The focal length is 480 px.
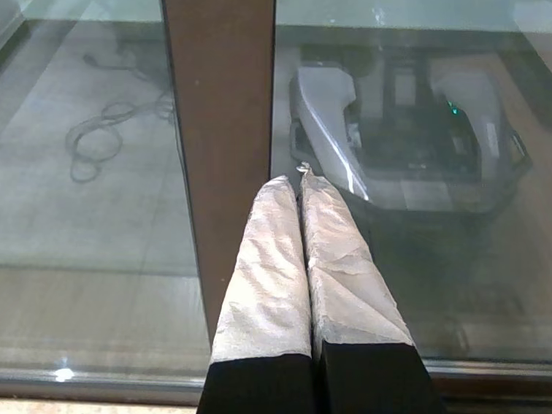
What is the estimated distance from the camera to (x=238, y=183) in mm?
450

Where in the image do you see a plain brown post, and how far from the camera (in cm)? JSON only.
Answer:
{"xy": [217, 58], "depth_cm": 35.4}

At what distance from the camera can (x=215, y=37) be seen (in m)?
0.341

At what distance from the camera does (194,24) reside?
1.091 ft

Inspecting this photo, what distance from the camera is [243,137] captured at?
1.346 feet

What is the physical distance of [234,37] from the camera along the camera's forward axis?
1.123ft

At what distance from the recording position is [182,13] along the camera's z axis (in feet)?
1.071

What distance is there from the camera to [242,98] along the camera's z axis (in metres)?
0.382
